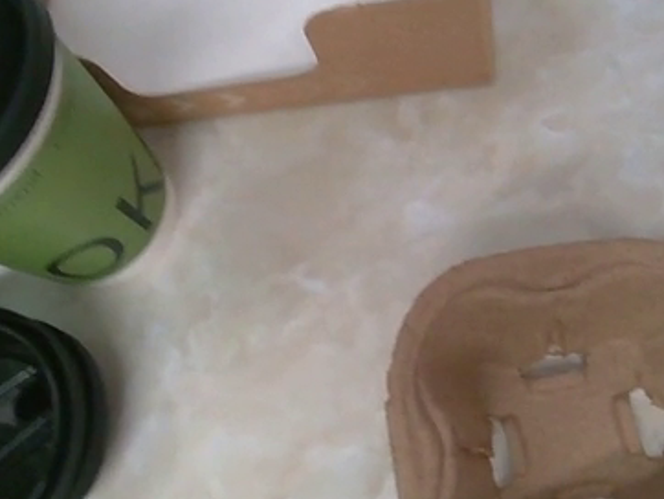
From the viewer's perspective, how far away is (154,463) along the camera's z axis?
0.883 feet

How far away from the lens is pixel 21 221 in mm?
225

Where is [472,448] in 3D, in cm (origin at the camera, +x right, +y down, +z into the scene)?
(4.2, 6.0, 21.3)

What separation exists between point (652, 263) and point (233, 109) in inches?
7.11

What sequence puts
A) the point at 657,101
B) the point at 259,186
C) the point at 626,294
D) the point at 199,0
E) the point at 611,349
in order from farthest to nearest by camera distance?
the point at 199,0, the point at 259,186, the point at 657,101, the point at 611,349, the point at 626,294

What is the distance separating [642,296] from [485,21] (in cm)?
10.8

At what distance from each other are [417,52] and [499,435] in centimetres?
13.9

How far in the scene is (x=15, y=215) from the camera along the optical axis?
0.22 m

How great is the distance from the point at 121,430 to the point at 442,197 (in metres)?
0.15

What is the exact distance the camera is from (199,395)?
27.4cm

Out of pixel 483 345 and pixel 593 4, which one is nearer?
pixel 483 345

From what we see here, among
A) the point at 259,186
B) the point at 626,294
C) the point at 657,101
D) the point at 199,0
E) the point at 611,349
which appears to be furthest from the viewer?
the point at 199,0

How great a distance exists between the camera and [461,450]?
0.20 metres

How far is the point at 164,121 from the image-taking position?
1.040 ft

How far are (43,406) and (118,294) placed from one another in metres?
0.05

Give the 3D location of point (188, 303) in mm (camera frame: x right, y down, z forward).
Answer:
(-56, 21, 288)

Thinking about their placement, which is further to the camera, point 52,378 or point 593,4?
point 593,4

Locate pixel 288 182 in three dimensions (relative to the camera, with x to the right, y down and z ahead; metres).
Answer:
(-0.017, -0.027, 0.294)

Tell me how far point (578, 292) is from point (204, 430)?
0.14 metres

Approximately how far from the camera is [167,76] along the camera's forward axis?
0.33 meters

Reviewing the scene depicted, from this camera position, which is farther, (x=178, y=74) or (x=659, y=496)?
(x=178, y=74)

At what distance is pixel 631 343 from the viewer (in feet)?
0.76

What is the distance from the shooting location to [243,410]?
0.876 feet
